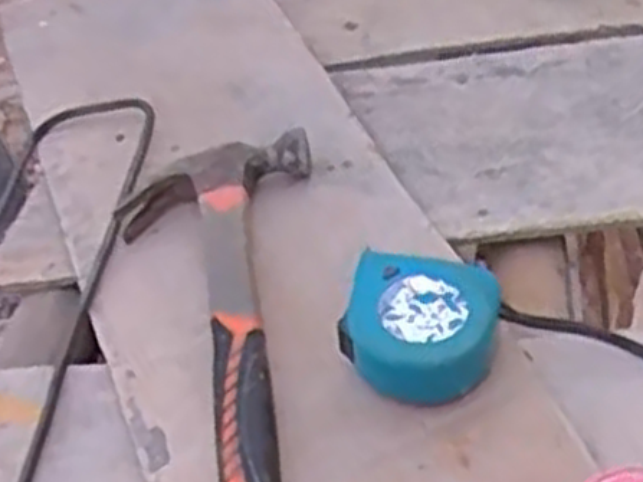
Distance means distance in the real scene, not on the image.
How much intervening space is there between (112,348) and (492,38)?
39.1 centimetres

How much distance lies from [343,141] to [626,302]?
224 mm

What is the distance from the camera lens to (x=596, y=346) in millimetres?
590

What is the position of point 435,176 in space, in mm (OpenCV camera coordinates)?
(75, -43, 728)

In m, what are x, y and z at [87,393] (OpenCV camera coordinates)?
(-0.132, 0.086, 0.635)

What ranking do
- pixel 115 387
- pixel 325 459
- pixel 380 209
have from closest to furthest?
pixel 325 459, pixel 115 387, pixel 380 209

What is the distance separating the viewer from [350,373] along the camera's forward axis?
22.80 inches

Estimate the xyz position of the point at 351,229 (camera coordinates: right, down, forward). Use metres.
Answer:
(0.019, -0.007, 0.684)

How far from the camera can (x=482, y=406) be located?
554 mm

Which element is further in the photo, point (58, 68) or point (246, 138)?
point (58, 68)

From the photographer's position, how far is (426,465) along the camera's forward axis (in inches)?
21.31

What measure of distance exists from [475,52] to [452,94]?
0.199ft

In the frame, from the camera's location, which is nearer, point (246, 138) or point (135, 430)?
point (135, 430)

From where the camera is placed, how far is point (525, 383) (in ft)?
1.85

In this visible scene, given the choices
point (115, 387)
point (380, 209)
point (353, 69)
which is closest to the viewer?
point (115, 387)

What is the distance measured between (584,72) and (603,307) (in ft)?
0.74

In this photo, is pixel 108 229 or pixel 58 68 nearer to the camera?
pixel 108 229

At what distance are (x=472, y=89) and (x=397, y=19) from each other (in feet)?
0.46

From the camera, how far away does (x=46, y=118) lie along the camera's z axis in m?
0.84

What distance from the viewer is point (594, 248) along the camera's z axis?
0.67 m

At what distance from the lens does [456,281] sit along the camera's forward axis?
58.1 centimetres

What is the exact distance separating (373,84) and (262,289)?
254 mm

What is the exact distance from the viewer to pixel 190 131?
792 millimetres
